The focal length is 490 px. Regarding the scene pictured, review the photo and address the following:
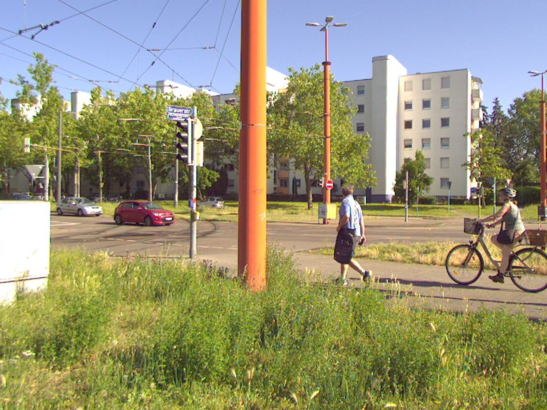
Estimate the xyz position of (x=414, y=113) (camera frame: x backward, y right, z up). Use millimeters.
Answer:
(-72040, 20724, 13008)

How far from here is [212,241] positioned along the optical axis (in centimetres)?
1724

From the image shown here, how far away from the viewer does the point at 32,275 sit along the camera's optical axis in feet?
23.8

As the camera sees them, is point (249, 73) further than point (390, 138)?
No

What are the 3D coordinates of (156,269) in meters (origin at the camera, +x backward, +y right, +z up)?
(-7.34, -1.72, -0.91)

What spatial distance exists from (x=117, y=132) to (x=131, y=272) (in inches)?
2264

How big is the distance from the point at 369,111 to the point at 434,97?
972 cm

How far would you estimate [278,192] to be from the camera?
3047 inches

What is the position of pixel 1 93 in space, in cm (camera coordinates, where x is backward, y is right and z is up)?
(-5150, -2832, 1114)

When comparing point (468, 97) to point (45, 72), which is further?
point (468, 97)

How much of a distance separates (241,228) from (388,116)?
65922mm

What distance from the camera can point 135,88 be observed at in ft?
205

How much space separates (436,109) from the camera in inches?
2775

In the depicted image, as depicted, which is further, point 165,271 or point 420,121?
point 420,121

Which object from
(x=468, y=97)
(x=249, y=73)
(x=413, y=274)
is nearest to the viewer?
(x=249, y=73)

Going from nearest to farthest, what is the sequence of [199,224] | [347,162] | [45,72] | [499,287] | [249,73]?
[249,73] → [499,287] → [199,224] → [45,72] → [347,162]

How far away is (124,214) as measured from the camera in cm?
2999

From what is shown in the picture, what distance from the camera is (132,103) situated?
5390 centimetres

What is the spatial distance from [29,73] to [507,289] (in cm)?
4681

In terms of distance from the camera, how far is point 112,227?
80.1 feet

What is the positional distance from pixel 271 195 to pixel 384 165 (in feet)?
60.0

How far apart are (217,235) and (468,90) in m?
62.6

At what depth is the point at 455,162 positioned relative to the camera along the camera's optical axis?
6939cm
